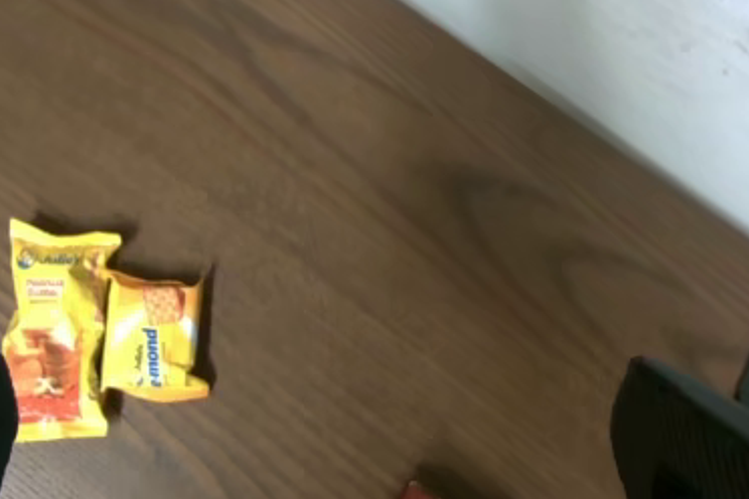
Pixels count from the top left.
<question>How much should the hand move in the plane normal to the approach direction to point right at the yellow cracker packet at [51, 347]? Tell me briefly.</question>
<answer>Move the gripper 144 millimetres left and 184 millimetres down.</answer>
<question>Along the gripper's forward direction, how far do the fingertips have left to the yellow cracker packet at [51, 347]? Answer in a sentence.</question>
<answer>Ignoring sideways offset, the yellow cracker packet at [51, 347] is ahead of the fingertips along the tool axis by 210 millimetres.</answer>
